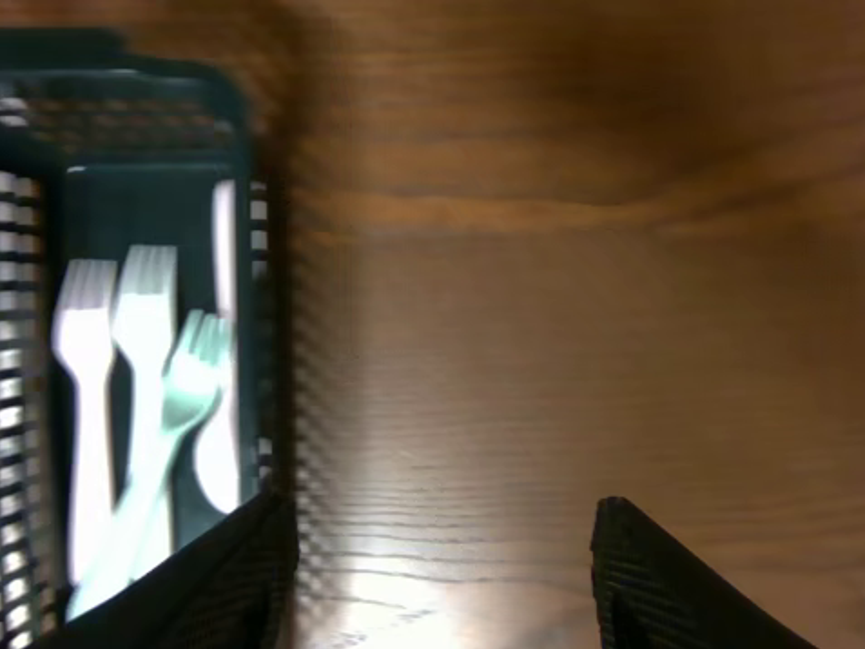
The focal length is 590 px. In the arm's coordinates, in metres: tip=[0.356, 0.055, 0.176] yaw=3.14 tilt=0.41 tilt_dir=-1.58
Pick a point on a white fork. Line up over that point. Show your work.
White fork: pixel (145, 300)
Where the gripper would land: (441, 390)
Offset right in the image ≈ -0.136 m
Offset up in the image ≈ 0.043 m
Image right, in the arm's axes = (cos(yaw), sin(yaw)) = (cos(3.14), sin(3.14)) = (-1.000, 0.002)
Image up, in the arm's axes = (-sin(yaw), cos(yaw)) = (-0.002, -1.000)
Move = offset right · image right + offset up · image up = -0.136 · (-1.000, 0.002) + 0.043 · (-0.002, -1.000) = (0.136, -0.043) m
Goal = tip + move = (0.356, 0.055) + (0.136, -0.043) = (0.492, 0.012) m
Distance to move = √(0.136² + (-0.043)²) = 0.143 m
Lined up already (within 0.02 m)? 0.143 ≥ 0.02, so no
